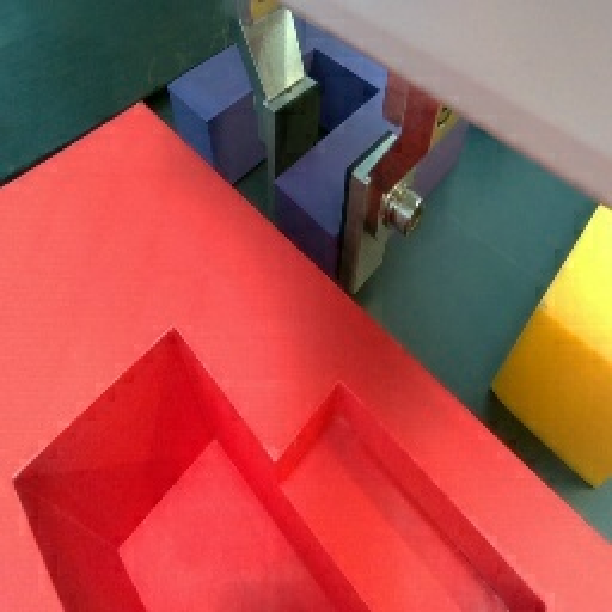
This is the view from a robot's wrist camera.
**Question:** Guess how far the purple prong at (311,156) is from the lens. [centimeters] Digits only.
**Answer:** 14.3

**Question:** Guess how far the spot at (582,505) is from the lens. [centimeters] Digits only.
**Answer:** 11.2

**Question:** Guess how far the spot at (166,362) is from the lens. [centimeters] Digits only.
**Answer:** 8.2

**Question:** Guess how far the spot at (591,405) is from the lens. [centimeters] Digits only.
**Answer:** 10.2

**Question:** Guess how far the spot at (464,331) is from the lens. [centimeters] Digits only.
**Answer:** 14.1

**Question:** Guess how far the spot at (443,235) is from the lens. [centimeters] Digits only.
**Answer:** 16.4

